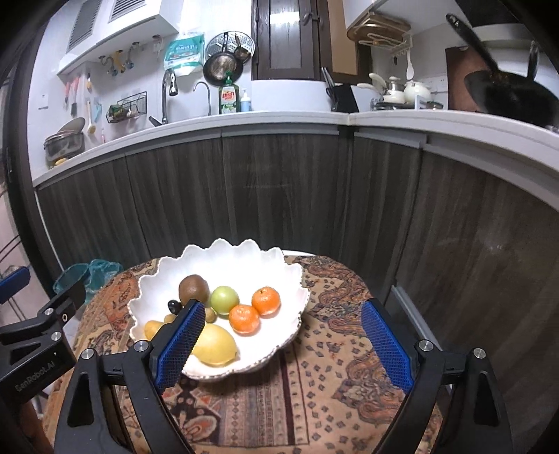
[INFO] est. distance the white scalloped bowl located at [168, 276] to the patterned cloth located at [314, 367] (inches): 11.7
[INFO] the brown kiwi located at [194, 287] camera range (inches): 12.7
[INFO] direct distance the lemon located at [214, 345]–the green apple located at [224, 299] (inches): 3.4
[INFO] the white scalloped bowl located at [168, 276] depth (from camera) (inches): 14.2
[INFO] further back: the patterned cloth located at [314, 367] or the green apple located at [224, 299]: green apple
